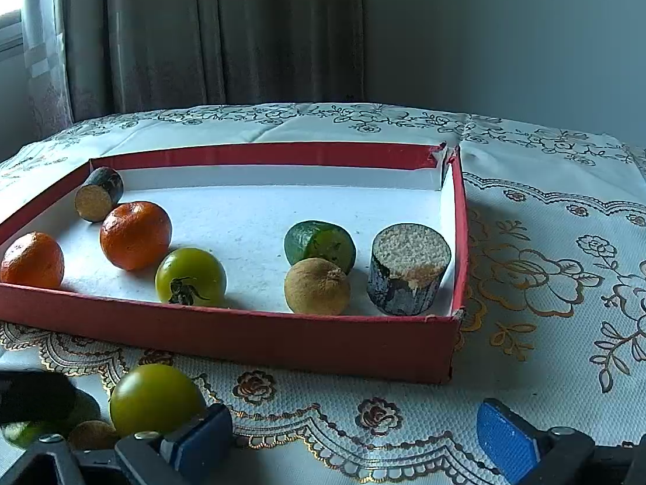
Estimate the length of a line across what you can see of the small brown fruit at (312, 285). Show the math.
True size: about 2.9 cm
Edge pixels: (284, 284), (349, 288)
Size in pixels = sqrt((349 - 284)^2 + (288 - 284)^2) = 65 px
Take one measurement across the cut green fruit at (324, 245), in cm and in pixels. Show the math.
True size: about 3.8 cm
Edge pixels: (284, 239), (355, 250)
Size in pixels = sqrt((355 - 284)^2 + (250 - 239)^2) = 72 px
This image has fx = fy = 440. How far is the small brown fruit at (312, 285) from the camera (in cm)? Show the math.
Distance from the camera = focal length * true size / size in pixels = 440 * 2.9 / 65 = 19.6 cm
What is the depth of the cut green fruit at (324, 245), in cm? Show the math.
Distance from the camera = focal length * true size / size in pixels = 440 * 3.8 / 72 = 23.2 cm
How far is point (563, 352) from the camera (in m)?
0.187
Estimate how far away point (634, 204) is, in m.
0.318
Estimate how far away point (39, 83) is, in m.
0.631
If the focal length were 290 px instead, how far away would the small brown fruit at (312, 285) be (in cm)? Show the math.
Distance from the camera = focal length * true size / size in pixels = 290 * 2.9 / 65 = 12.9 cm
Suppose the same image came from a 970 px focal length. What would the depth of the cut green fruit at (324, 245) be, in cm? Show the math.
Distance from the camera = focal length * true size / size in pixels = 970 * 3.8 / 72 = 51.2 cm
